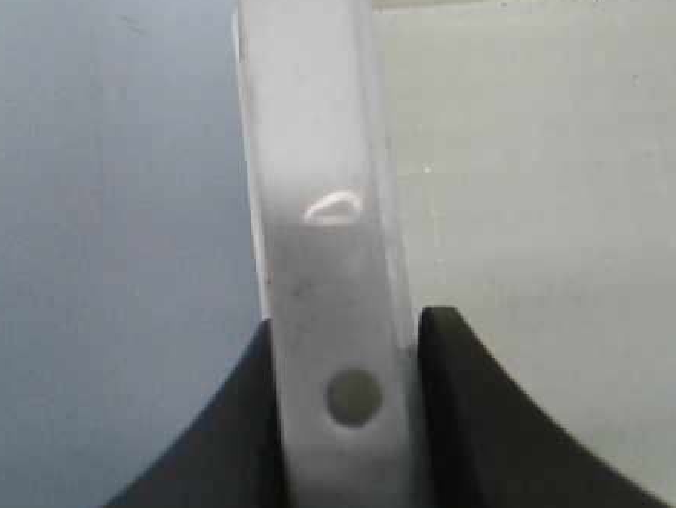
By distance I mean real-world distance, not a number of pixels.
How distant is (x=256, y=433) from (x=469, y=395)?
0.084ft

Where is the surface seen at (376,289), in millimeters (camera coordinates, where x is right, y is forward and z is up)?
(5, 90, -4)

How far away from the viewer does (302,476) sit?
0.09m

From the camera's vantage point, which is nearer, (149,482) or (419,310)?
(149,482)

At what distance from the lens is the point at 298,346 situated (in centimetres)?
8.8

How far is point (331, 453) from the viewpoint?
91mm

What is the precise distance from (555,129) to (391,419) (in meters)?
0.24

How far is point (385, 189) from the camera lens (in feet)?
0.31

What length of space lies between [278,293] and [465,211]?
0.22 m

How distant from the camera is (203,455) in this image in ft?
0.27

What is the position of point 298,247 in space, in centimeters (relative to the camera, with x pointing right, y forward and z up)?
(-0.5, 8.9, 0.1)

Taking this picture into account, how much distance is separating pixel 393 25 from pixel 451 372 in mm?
246

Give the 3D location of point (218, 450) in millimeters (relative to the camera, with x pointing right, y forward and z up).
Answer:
(-13, 84, -21)

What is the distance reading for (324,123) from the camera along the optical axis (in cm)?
9.1

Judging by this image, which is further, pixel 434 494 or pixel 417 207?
pixel 417 207

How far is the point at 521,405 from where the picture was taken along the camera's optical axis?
3.56 inches

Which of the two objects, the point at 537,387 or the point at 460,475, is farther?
the point at 537,387

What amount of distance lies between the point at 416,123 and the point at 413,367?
225 mm

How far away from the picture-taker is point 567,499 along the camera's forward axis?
72mm

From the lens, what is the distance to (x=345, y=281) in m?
0.09
